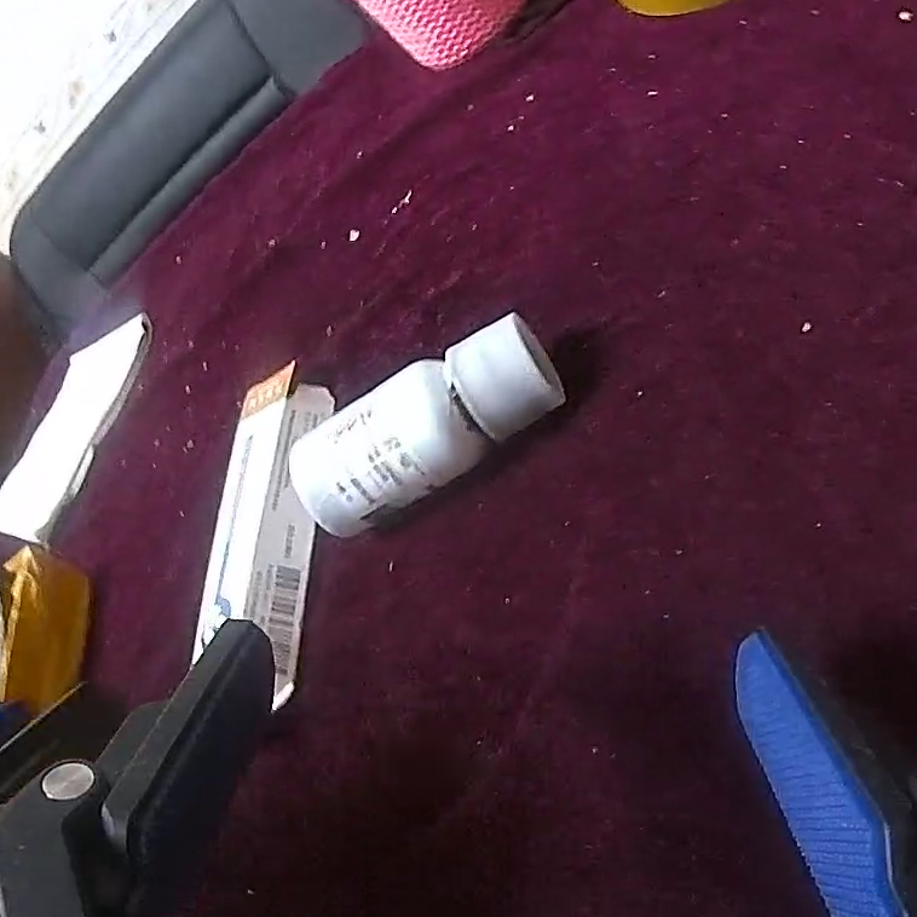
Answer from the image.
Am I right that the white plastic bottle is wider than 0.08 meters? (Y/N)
N
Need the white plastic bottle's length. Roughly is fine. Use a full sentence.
Taking its longest dimension, the white plastic bottle measures about 0.08 meters.
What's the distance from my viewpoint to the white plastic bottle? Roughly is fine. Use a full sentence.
Along the camera's viewing axis, the white plastic bottle is 0.20 meters out.
